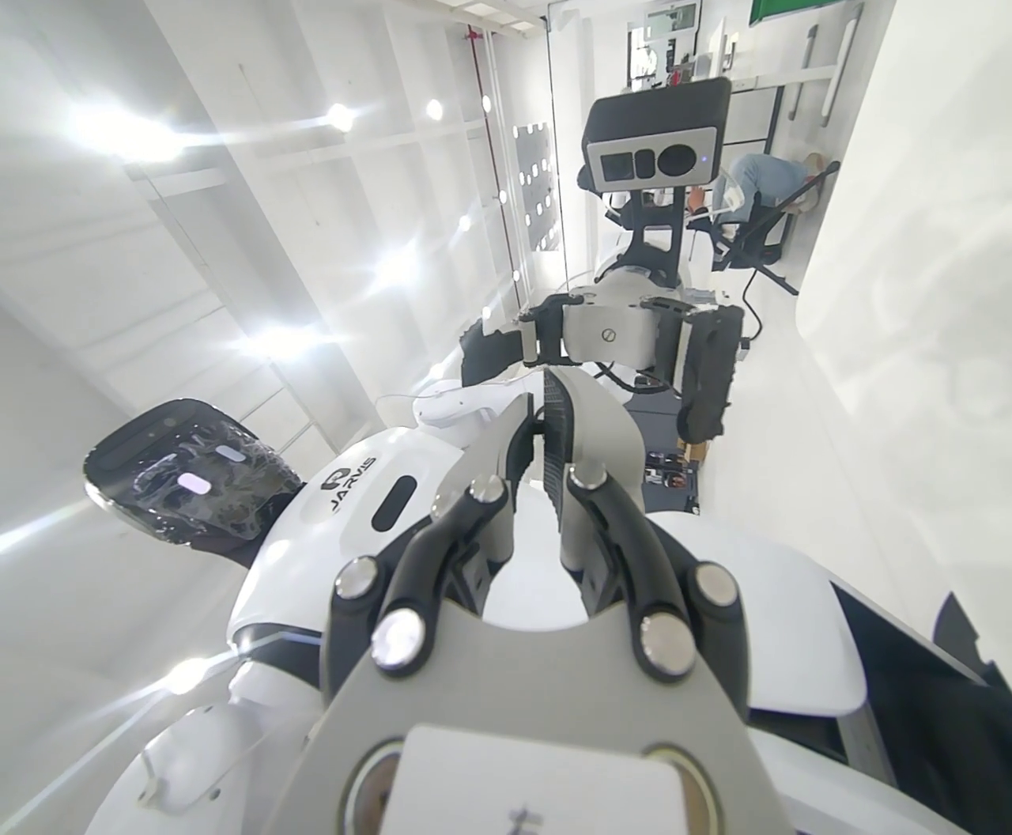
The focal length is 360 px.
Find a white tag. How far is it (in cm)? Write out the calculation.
Position in the image: (458, 781)
Opposite edges: (395, 780), (679, 780)
Span in the image = 679 − 395 = 284 px
Physical span ≈ 3.7 cm
Depth = focal length × physical span / span in the image = 360 × 3.7 / 284 = 4.7 cm
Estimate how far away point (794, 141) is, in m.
2.35
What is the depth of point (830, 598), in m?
0.34
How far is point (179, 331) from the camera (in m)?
3.04
